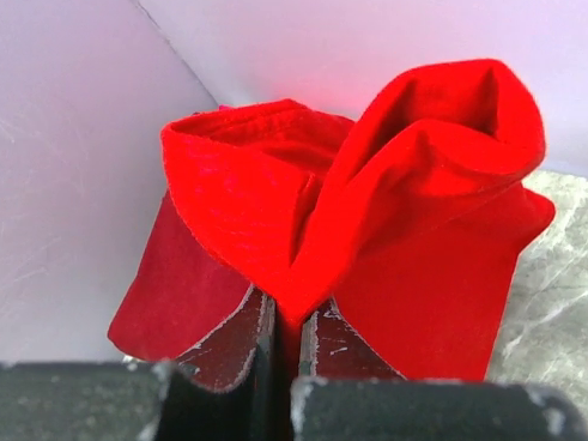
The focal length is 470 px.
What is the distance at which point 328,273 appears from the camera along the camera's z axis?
117 millimetres

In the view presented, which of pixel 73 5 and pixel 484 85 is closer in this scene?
pixel 484 85

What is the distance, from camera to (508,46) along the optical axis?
0.292 metres

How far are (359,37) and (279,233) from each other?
26.8cm

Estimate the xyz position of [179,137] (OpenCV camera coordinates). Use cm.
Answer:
(-3.1, -2.3, 13.0)

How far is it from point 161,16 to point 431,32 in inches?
10.16

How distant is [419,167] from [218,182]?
57 mm

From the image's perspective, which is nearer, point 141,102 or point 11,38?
point 11,38

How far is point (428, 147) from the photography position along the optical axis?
130 millimetres

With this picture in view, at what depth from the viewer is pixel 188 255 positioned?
401 millimetres

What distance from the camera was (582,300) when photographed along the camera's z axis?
345 millimetres

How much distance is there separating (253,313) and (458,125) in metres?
0.078

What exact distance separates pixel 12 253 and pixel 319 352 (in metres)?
0.390

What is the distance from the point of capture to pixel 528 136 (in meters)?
0.135

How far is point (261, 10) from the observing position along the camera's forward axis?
14.44 inches

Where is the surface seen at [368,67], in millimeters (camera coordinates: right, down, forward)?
(60, -123, 377)

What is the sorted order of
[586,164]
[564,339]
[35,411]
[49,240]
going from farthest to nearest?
1. [49,240]
2. [586,164]
3. [564,339]
4. [35,411]

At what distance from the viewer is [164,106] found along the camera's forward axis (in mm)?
499

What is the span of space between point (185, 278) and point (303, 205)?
28.6 cm

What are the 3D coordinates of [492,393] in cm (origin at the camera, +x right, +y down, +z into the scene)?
(1.4, 1.2, 3.2)

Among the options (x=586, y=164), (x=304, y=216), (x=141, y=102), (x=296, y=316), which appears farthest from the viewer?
(x=141, y=102)

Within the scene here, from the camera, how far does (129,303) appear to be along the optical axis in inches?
15.66
